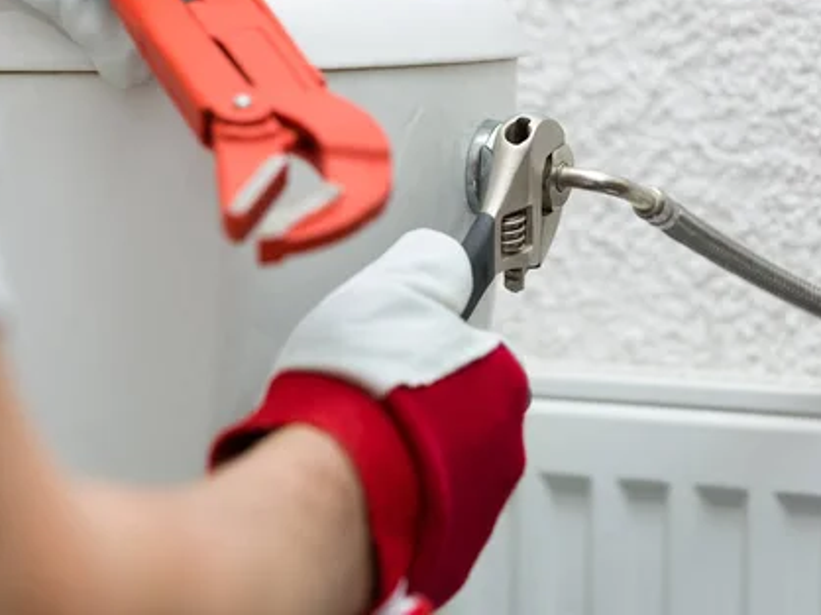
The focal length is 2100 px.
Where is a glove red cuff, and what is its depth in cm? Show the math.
Pixel: (415, 460)
Edge pixels: (266, 401), (505, 500)
Apparent span = √((505 - 266)² + (500 - 401)²) = 259 px
True span ≈ 13.0 cm
Distance = focal length × true span / apparent span = 2100 × 13.0 / 259 = 105.4 cm
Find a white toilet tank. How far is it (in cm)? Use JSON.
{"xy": [154, 199], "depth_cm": 115.1}
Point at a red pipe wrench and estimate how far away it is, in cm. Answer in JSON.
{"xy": [240, 85], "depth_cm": 102.5}
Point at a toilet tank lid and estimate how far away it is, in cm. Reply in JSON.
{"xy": [309, 2], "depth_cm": 116.7}
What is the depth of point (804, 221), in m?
1.61
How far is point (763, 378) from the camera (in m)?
1.62
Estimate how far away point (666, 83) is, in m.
1.62
